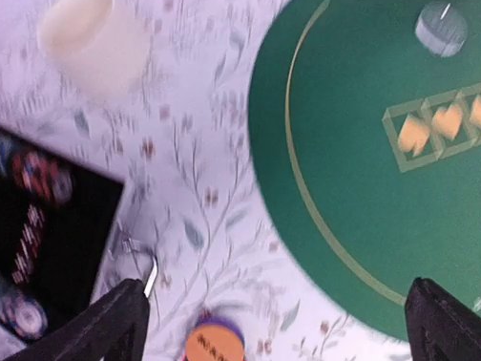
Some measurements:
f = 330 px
- Which half of the photo would you search to find the cream mug at (x=94, y=37), right or left?
- Left
- If a pointer landed on the cream mug at (x=94, y=37) when it was meant for the orange disc at (x=215, y=348), which direction would correct it, left or right?
- Right
- Treated as a south-up map, would the cream mug at (x=94, y=37) lie to the north of the orange disc at (x=215, y=348)?
- No
